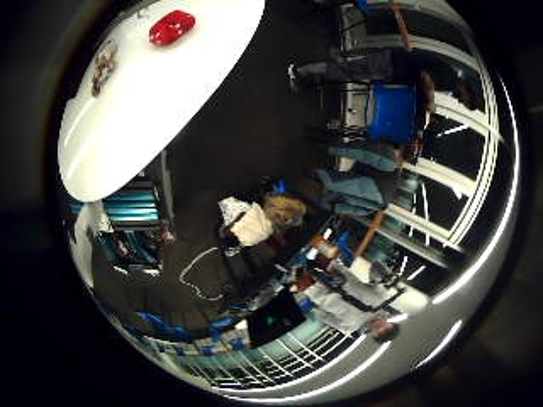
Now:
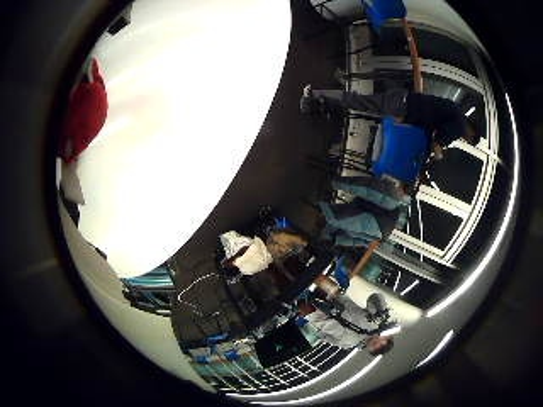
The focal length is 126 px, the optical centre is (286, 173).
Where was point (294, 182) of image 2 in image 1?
[292, 153]
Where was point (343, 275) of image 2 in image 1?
[346, 252]
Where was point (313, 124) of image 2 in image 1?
[308, 97]
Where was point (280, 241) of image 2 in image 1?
[277, 204]
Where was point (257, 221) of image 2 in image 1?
[256, 189]
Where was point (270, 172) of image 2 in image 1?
[268, 141]
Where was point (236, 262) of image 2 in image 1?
[234, 228]
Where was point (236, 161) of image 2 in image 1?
[222, 75]
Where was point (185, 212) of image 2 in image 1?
[179, 109]
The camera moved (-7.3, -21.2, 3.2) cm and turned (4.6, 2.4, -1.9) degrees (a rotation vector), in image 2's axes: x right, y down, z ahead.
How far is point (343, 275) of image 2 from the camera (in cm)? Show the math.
Match in image 1: (346, 252)
Lens distortion: too large to triangulate
Estimated depth ≈ 136.3 cm
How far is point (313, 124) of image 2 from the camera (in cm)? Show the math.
Match in image 1: (308, 97)
Lens distortion: too large to triangulate
Estimated depth ≈ 138.7 cm
